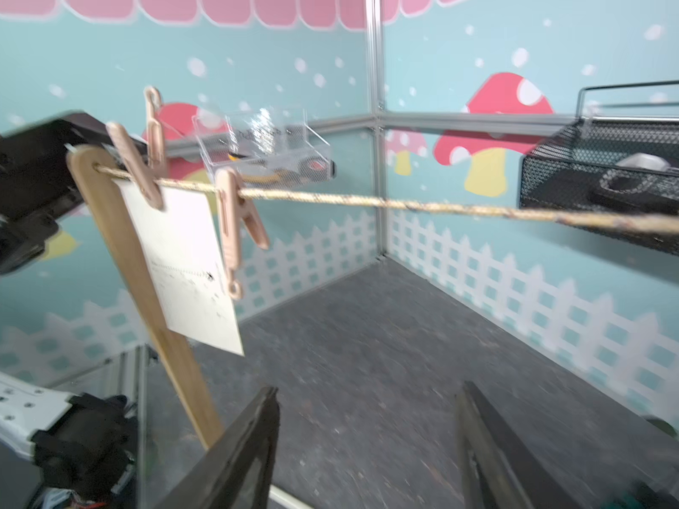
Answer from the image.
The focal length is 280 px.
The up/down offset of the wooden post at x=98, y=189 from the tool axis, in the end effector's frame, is 2.2 cm up.
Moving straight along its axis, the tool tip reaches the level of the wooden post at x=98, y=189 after 16.7 cm.
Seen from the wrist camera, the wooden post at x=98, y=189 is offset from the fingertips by 22.1 cm to the left.
